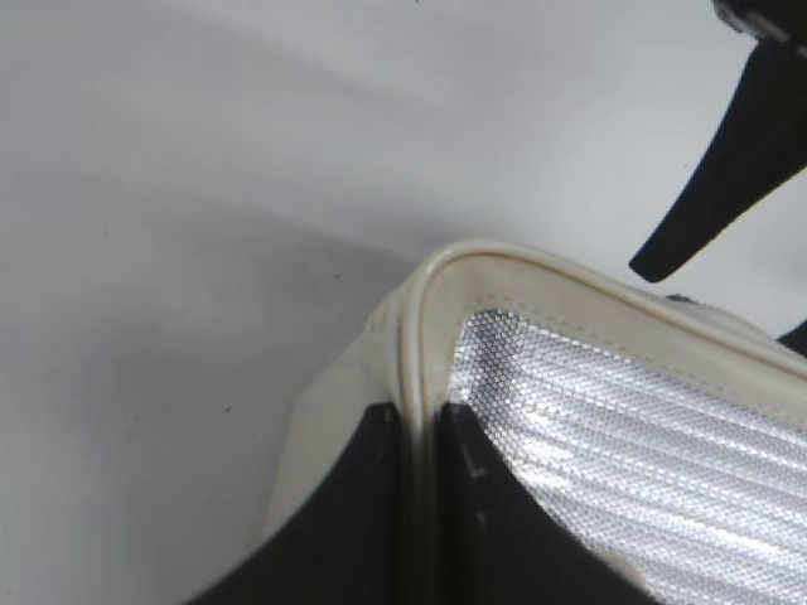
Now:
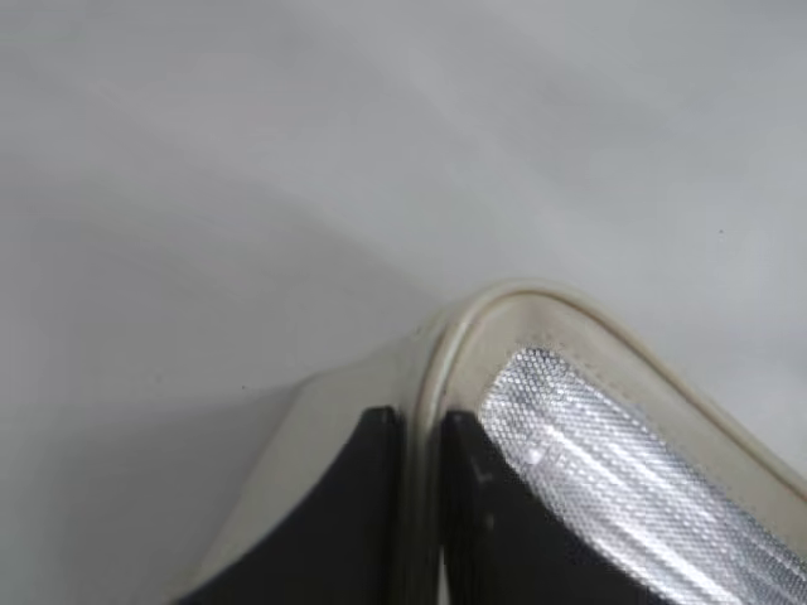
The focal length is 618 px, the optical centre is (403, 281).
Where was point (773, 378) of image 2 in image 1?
[772, 292]
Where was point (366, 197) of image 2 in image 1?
[326, 196]
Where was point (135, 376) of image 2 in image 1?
[131, 417]
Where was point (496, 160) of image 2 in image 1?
[449, 133]
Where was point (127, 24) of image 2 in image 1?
[56, 76]
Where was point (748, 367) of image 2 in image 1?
[744, 286]
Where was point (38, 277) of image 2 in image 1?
[17, 341]
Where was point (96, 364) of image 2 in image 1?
[91, 414]
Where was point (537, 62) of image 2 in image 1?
[472, 27]
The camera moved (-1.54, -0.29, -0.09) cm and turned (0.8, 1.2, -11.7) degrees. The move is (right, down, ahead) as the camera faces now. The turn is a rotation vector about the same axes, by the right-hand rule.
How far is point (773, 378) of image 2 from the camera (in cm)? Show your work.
In image 1: (772, 292)
Lens distortion: small
Corrected for the turn = (772, 292) rotated by (-0.8, -1.2, 11.7) degrees = (745, 373)
Parallax in x = 745 − 773 = -28 px
Pixels from centre = 745 − 403 = 342 px
Depth = (focal length × move right − pixels from centre × move ahead) / parallax = (618 × (-1.54) − 342 × (-0.09)) / (-28) = (-951.72 − (-30.78)) / (-28) = -920.94 / (-28) = 32.9 cm
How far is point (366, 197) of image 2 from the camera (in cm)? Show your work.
In image 1: (326, 196)
Lens distortion: small
Corrected for the turn = (326, 196) rotated by (-0.8, -1.2, 11.7) degrees = (331, 189)
Parallax in x = 331 − 366 = -35 px
Pixels from centre = 331 − 403 = -72 px
Depth = (focal length × move right − pixels from centre × move ahead) / parallax = (618 × (-1.54) − (-72) × (-0.09)) / (-35) = (-951.72 − 6.48) / (-35) = -958.2 / (-35) = 27.4 cm
